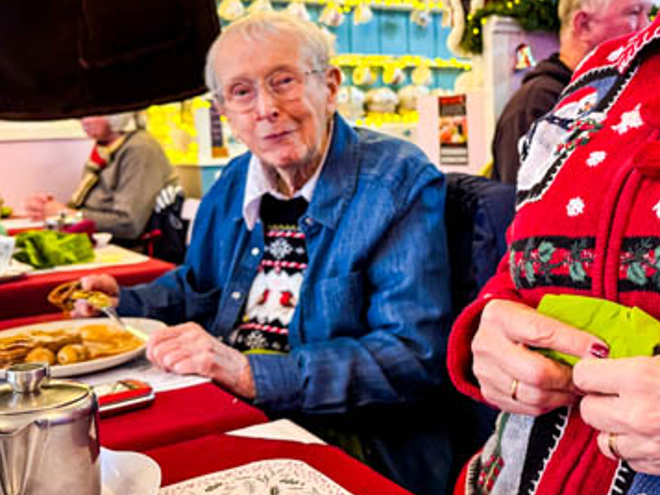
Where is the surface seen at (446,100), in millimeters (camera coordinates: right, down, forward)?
(562, -710, 3860)

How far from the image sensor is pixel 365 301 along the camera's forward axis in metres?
1.57

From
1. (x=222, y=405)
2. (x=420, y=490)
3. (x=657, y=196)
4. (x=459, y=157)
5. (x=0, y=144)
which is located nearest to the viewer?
(x=657, y=196)

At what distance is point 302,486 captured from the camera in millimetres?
871

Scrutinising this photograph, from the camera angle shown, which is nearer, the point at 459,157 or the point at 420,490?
the point at 420,490

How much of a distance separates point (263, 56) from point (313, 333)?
1.98 feet

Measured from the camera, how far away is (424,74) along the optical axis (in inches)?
238

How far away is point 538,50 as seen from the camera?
12.3 feet

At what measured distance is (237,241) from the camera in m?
1.83

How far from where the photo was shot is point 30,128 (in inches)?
203

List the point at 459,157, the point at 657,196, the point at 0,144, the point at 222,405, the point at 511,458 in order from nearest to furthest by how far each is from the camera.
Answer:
1. the point at 657,196
2. the point at 511,458
3. the point at 222,405
4. the point at 459,157
5. the point at 0,144

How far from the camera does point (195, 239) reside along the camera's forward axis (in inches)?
77.9

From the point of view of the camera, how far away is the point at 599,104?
98 centimetres

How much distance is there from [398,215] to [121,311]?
0.68 meters

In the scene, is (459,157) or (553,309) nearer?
(553,309)

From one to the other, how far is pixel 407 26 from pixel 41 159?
274cm

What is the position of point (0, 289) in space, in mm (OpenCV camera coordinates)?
(-845, 101, 2225)

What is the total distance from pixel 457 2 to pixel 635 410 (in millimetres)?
3626

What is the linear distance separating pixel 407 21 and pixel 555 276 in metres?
5.44

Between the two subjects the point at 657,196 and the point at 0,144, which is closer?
the point at 657,196

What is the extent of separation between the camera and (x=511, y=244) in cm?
102

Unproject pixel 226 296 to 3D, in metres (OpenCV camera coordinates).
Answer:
(-0.21, 0.10, 1.74)

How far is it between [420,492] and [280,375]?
12.3 inches
